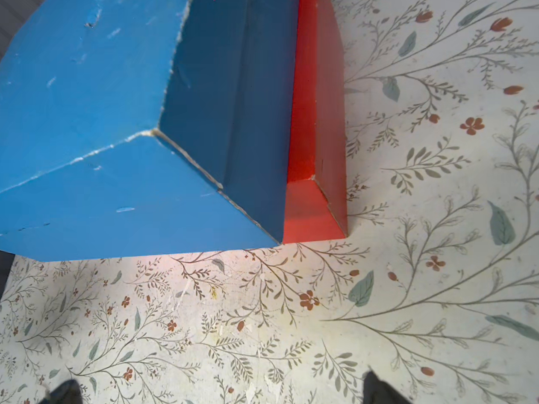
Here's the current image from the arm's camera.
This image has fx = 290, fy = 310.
the depth move for the red shoebox seen at [316, 178] to reach the blue box seen at [122, 150], relative to the camera, is closer
Which way the blue box seen at [122, 150] moves to reach the red shoebox seen at [316, 178], left or right in the image: right.
